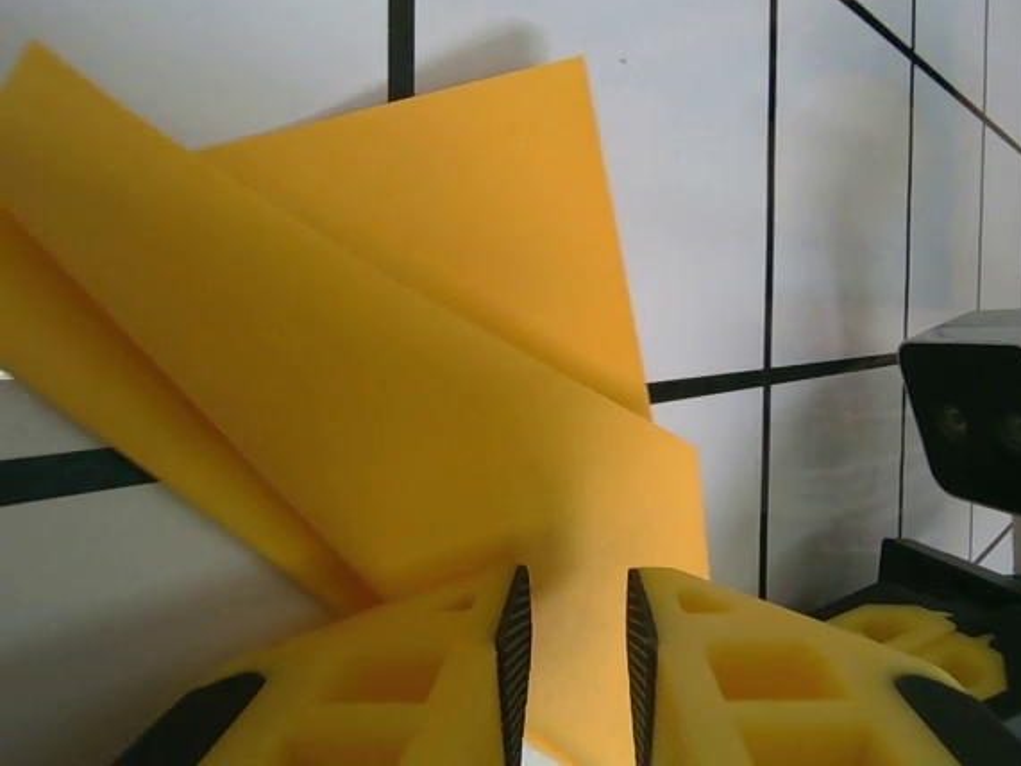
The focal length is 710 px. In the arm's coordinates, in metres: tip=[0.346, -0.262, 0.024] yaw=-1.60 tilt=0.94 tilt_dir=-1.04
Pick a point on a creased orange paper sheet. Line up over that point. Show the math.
Creased orange paper sheet: at (438, 453)
Going straight down, the gripper lands at: (545, 587)
Offset right in the image ≈ -0.017 m
Offset up in the image ≈ 0.021 m
Image right, in the arm's axes = (cos(yaw), sin(yaw)) = (cos(-1.60), sin(-1.60)) = (-0.029, -1.000)
Image up, in the arm's axes = (-sin(yaw), cos(yaw)) = (1.000, -0.029)
Move = offset right × image right + offset up × image up = -0.017 × (-0.029, -1.000) + 0.021 × (1.000, -0.029) = (0.021, 0.016) m
Goal = tip + move = (0.346, -0.262) + (0.021, 0.016) = (0.367, -0.246) m
Distance to move = √(0.021² + 0.016²) = 0.026 m
Already lined up (within 0.02 m)? 0.026 ≥ 0.02, so no
